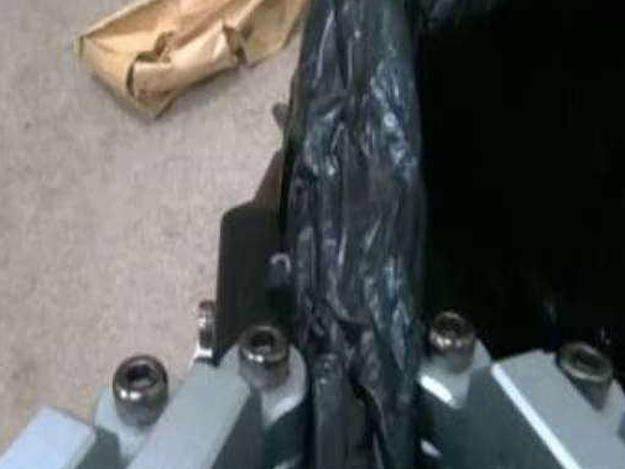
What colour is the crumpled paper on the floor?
The crumpled paper is brown.
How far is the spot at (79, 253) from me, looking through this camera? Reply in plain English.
About 431 millimetres from the camera.
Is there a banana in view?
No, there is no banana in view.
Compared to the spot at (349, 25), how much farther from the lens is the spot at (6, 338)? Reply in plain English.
I'd say 291 millimetres.
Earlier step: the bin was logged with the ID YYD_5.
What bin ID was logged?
The logged bin ID was YYD_5.
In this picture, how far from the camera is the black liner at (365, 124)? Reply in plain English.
Approximately 112 millimetres.
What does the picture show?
A gripper's metal jaws are around the edge of a dark container lined with shiny black plastic, with crumpled brown paper on the carpet-like floor nearby.
